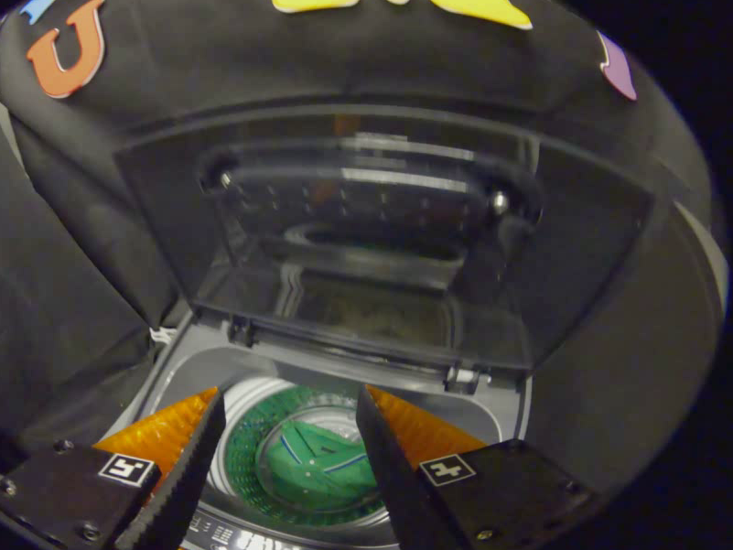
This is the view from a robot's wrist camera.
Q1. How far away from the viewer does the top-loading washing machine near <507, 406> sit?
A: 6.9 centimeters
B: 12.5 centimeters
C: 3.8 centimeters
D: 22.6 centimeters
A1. D

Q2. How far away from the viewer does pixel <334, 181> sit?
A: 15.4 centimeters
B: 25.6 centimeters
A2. A

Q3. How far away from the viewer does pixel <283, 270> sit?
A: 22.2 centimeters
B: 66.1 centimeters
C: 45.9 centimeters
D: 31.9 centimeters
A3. A

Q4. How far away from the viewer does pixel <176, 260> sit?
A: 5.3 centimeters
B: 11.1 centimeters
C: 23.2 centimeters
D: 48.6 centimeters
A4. C

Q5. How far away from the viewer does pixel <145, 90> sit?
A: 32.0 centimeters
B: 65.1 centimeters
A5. A

